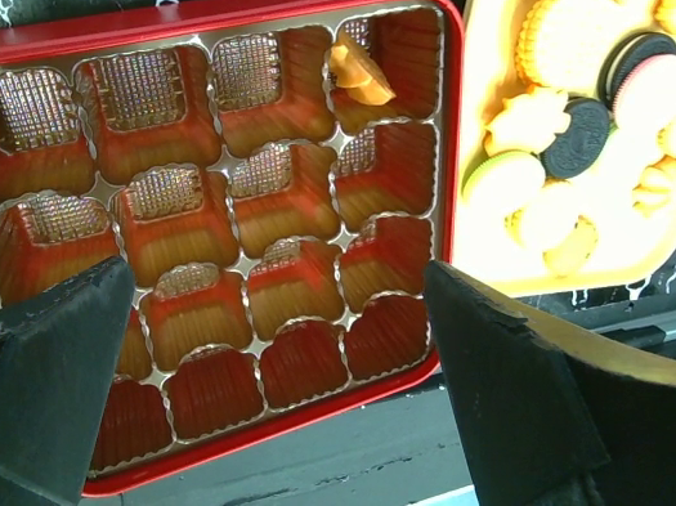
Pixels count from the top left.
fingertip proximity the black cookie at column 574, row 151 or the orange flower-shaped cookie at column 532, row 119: the orange flower-shaped cookie
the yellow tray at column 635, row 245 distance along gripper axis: 12.3 cm
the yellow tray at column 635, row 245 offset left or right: 24.7 cm to the right
